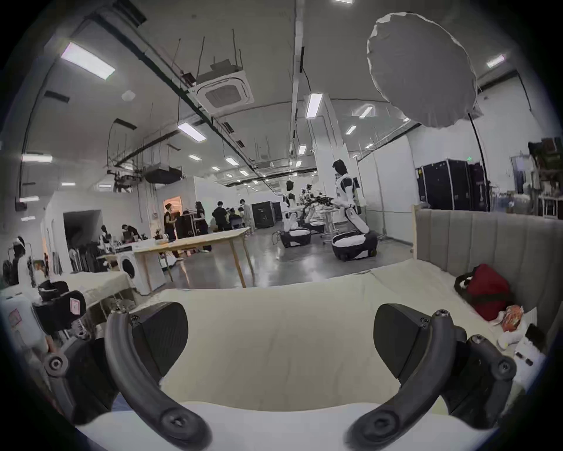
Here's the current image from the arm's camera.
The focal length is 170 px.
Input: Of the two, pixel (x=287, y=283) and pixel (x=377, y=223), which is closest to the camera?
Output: pixel (x=287, y=283)
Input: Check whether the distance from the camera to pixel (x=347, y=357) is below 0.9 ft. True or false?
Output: false
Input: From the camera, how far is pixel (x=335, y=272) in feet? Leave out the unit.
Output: 7
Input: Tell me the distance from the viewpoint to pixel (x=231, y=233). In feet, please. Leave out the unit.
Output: 7
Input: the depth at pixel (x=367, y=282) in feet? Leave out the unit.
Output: 3
